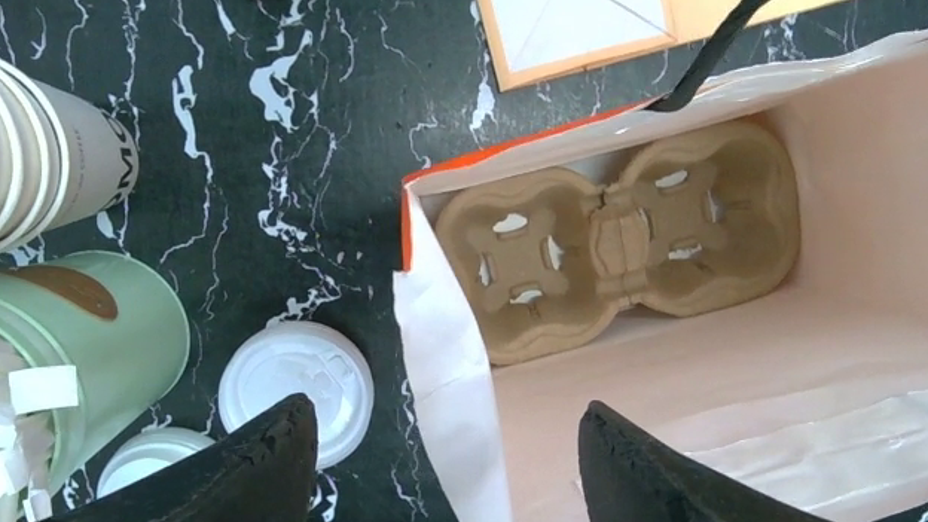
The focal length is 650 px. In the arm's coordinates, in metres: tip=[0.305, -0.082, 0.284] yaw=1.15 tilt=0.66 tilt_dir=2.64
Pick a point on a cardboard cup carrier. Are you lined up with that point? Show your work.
Cardboard cup carrier: at (617, 243)
Spot straight below the gripper: (442, 388)
Gap right in the picture ≈ 0.111 m
Gap up in the picture ≈ 0.018 m
Picture right, in the arm's axes = (cos(yaw), sin(yaw)) = (cos(1.15), sin(1.15)) = (0.408, 0.913)
Picture up, in the arm's axes = (-sin(yaw), cos(yaw)) = (-0.913, 0.408)
Move = gap right × picture right + gap up × picture up = 0.111 × (0.408, 0.913) + 0.018 × (-0.913, 0.408) = (0.029, 0.109) m
New position = tip + move = (0.305, -0.082) + (0.029, 0.109) = (0.334, 0.027) m
Distance to move = √(0.029² + 0.109²) = 0.113 m
Lined up (within 0.02 m)? 0.113 ≥ 0.02, so no
